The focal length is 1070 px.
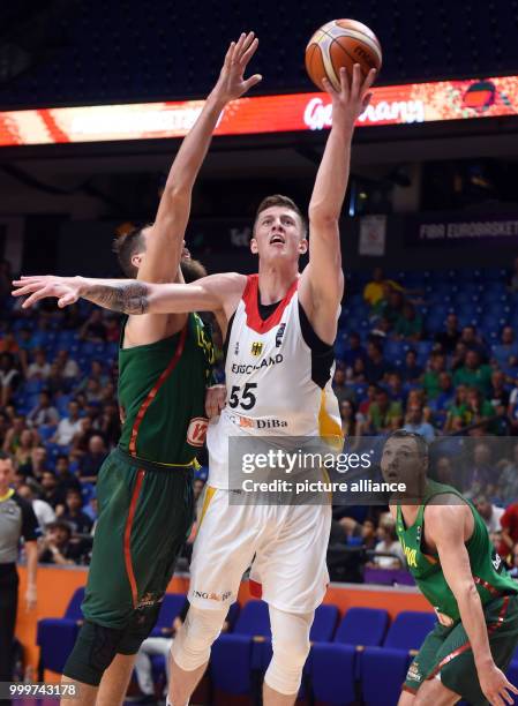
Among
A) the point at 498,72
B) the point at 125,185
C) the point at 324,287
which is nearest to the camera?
the point at 324,287

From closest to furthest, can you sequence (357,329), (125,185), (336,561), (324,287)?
(324,287) < (336,561) < (357,329) < (125,185)

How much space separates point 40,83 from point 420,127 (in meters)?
6.37

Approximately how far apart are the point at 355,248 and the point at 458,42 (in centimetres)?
420

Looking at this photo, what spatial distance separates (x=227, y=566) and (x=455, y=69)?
10185 millimetres

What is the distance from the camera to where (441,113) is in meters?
13.0

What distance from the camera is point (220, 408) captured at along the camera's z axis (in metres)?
4.81

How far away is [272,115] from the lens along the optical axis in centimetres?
1384

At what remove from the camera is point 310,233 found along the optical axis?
14.5 ft

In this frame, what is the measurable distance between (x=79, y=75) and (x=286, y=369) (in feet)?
41.5

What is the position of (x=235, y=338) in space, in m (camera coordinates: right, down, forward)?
(-0.10, -0.06, 4.75)

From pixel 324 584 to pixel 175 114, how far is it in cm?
1053

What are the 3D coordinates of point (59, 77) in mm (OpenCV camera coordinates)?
(-3052, -4208, 16328)

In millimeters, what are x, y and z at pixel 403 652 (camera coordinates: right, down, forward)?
(1133, 2353, 8391)

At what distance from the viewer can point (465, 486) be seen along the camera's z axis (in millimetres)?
9141

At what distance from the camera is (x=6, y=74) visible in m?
16.7

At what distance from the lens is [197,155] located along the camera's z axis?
4676 mm

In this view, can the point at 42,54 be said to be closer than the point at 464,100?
No

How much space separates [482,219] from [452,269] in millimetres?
884

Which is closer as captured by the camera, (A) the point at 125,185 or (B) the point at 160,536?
(B) the point at 160,536

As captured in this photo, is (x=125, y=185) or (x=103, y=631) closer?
(x=103, y=631)

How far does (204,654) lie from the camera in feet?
15.7

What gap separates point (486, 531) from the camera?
5301mm
